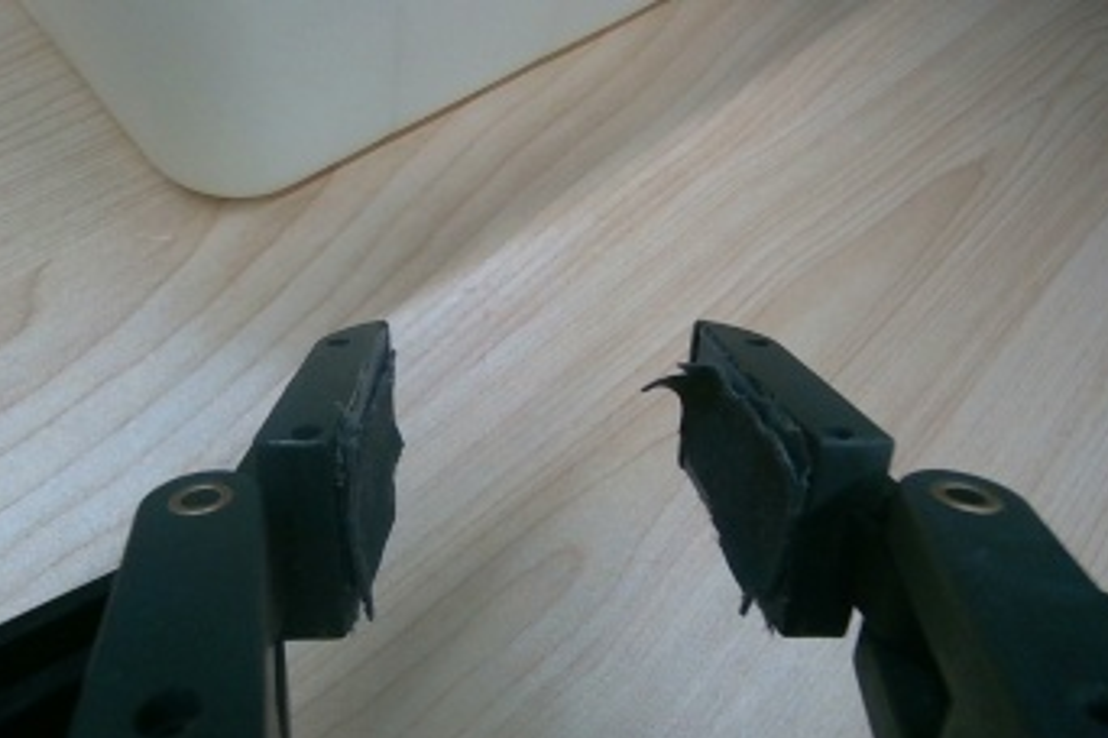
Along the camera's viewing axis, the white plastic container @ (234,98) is 147 mm out.
